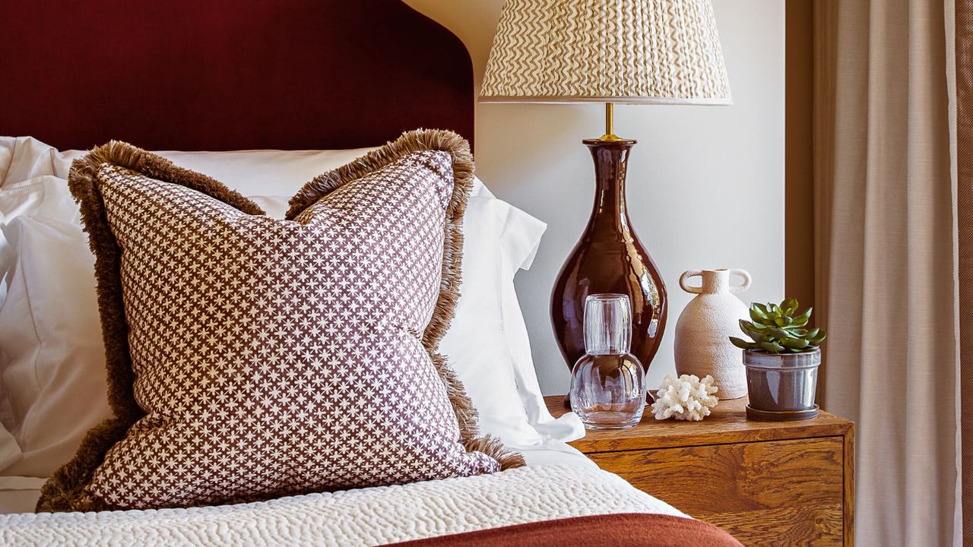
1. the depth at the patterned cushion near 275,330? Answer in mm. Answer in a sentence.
In this image, the depth of the patterned cushion near 275,330 is roughly 1430 mm.
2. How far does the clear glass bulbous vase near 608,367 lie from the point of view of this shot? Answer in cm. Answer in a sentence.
The range from the camera to the clear glass bulbous vase near 608,367 is 183.9 cm.
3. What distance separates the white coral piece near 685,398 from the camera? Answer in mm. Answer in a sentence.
The white coral piece near 685,398 is at a depth of 1902 mm.
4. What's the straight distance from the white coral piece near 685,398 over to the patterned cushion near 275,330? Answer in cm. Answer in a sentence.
The distance from the white coral piece near 685,398 to the patterned cushion near 275,330 is 70.1 cm.
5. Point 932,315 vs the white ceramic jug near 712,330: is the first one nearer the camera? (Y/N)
N
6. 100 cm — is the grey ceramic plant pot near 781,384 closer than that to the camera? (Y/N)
N
